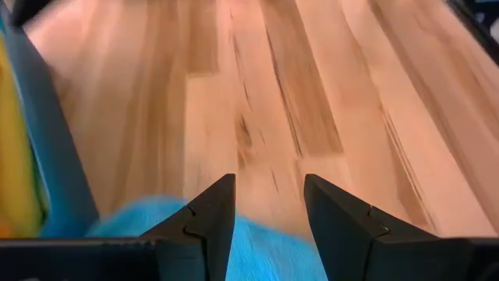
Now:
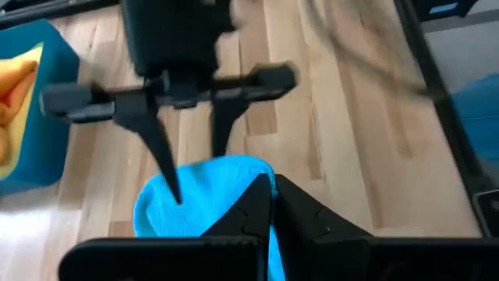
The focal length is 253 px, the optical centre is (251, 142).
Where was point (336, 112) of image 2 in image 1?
[420, 125]
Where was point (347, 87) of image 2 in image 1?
[425, 95]
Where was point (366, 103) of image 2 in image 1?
[457, 115]
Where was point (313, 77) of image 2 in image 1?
[377, 80]
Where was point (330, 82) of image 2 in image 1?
[401, 87]
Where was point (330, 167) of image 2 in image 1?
[437, 204]
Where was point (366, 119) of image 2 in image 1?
[463, 135]
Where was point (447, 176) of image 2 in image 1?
out of view
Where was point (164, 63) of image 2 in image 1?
moved
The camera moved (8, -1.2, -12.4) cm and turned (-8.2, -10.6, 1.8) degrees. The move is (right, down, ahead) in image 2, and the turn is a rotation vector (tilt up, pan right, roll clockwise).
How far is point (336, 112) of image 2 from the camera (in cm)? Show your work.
In image 1: (420, 125)
Lens distortion: small
With the camera's turn undone = (420, 125) rotated by (8.2, 10.6, -1.8) degrees = (502, 75)
Disparity in x = 502 - 336 = 166 px
Pixels from centre = 502 - 251 = 251 px
Depth = (focal length * move right - pixels from centre * move ahead) / disparity = (253 * 8 - 251 * (-12.4)) / 166 = (2024 - (-3112.4)) / 166 = 5136.4 / 166 = 30.9 cm
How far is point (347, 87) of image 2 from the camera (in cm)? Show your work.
In image 1: (425, 95)
Lens distortion: small
With the camera's turn undone = (425, 95) rotated by (8.2, 10.6, -1.8) degrees = (513, 37)
Disparity in x = 513 - 347 = 166 px
Pixels from centre = 513 - 251 = 262 px
Depth = (focal length * move right - pixels from centre * move ahead) / disparity = (253 * 8 - 262 * (-12.4)) / 166 = (2024 - (-3248.8)) / 166 = 5272.8 / 166 = 31.8 cm
